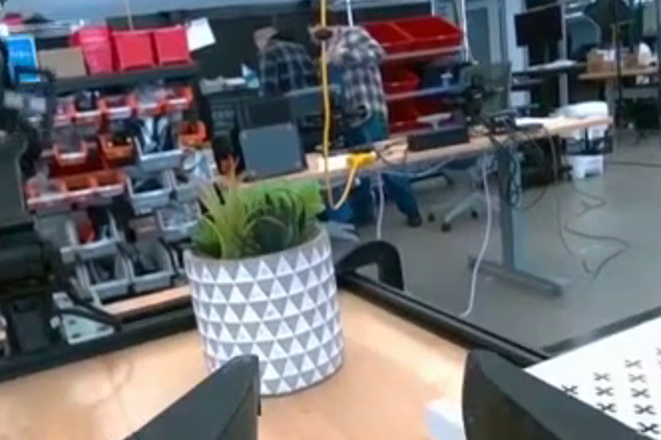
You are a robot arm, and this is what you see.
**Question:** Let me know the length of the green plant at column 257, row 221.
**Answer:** Approx. 100 mm

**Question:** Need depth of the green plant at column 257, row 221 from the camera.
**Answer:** Approx. 542 mm

